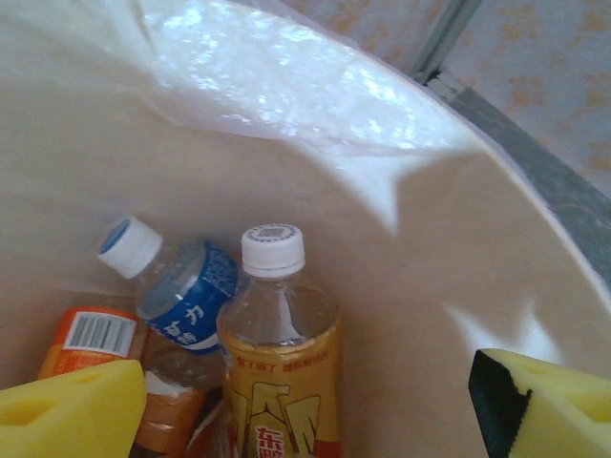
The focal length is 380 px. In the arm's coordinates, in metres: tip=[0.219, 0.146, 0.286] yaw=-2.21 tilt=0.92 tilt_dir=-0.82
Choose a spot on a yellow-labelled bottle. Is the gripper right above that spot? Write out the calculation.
Yellow-labelled bottle: pixel (282, 353)
Where the gripper would land: (267, 386)
Offset right in the image ~ 0.005 m
Offset up in the image ~ 0.014 m
Image right, in the arm's axes = (cos(yaw), sin(yaw)) = (cos(-2.21), sin(-2.21)) = (-0.597, -0.803)
Image up, in the arm's axes = (-sin(yaw), cos(yaw)) = (0.803, -0.597)
Move = offset right * image right + offset up * image up = 0.005 * (-0.597, -0.803) + 0.014 * (0.803, -0.597) = (0.008, -0.012) m
New position = tip + move = (0.219, 0.146) + (0.008, -0.012) = (0.227, 0.134) m
Distance to move = sqrt(0.008**2 + (-0.012)**2) = 0.014 m
Lined up (within 0.02 m)? 0.014 < 0.02, so yes
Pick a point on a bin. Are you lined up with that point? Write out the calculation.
Bin: pixel (430, 286)
Where the gripper would land: (267, 386)
Offset right in the image ~ 0.060 m
Offset up in the image ~ 0.036 m
Image right, in the arm's axes = (cos(yaw), sin(yaw)) = (cos(-2.21), sin(-2.21)) = (-0.597, -0.803)
Image up, in the arm's axes = (-sin(yaw), cos(yaw)) = (0.803, -0.597)
Move = offset right * image right + offset up * image up = 0.060 * (-0.597, -0.803) + 0.036 * (0.803, -0.597) = (-0.007, -0.070) m
New position = tip + move = (0.219, 0.146) + (-0.007, -0.070) = (0.212, 0.076) m
Distance to move = sqrt((-0.007)**2 + (-0.070)**2) = 0.070 m
Lined up (within 0.02 m)? 0.070 >= 0.02, so no
